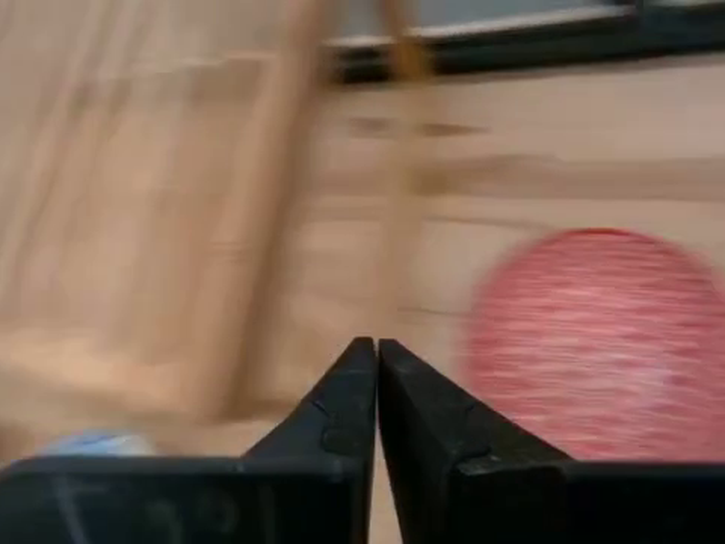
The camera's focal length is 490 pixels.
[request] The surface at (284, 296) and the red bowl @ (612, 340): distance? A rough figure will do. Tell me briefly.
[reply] Somewhere around 22 centimetres.
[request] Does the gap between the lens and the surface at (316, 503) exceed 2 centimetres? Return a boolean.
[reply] true
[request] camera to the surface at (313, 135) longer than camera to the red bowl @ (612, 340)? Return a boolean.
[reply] true
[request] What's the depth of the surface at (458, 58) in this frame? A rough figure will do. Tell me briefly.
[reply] The surface at (458, 58) sits about 35 centimetres away.
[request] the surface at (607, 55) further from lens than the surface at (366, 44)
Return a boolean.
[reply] false
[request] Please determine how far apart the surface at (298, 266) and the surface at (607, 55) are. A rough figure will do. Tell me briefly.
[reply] ~25 centimetres
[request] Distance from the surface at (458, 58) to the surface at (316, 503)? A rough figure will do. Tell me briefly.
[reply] Approximately 37 centimetres.
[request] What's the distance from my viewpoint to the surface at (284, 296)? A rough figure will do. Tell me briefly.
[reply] Somewhere near 36 centimetres.
